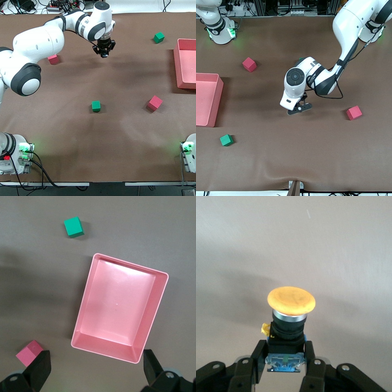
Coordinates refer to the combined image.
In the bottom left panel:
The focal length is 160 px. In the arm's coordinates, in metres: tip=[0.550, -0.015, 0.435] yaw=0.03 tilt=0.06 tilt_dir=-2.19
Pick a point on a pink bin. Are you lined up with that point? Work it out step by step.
Pink bin: at (160, 296)
Where the gripper would land: (107, 291)
Error right in the image ≈ 0.169 m
Error up in the image ≈ -0.003 m
Image right, in the arm's axes = (cos(yaw), sin(yaw)) = (cos(0.03), sin(0.03)) = (1.000, 0.030)
Image up, in the arm's axes = (-sin(yaw), cos(yaw)) = (-0.030, 1.000)
Move = error right * image right + error up * image up = 0.169 * (1.000, 0.030) + (-0.003) * (-0.030, 1.000) = (0.169, 0.002) m
Target = tip + move = (0.550, -0.015) + (0.169, 0.002) = (0.719, -0.013) m
Length of the move = sqrt(0.169^2 + 0.002^2) = 0.169 m
Lined up (within 0.02 m)? 0.169 >= 0.02, so no
